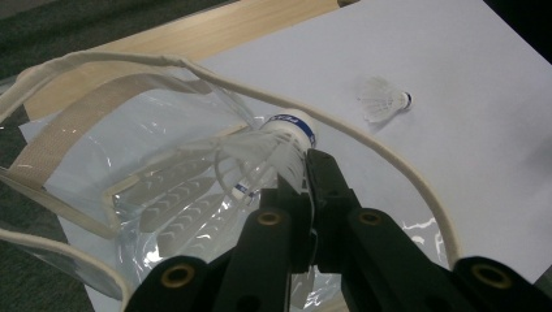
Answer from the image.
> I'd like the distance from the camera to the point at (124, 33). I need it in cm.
117.5 cm
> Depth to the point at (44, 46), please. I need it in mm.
1104 mm
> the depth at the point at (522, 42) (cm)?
53.3 cm
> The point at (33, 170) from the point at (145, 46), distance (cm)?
27.5 cm
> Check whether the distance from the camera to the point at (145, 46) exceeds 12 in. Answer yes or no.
yes
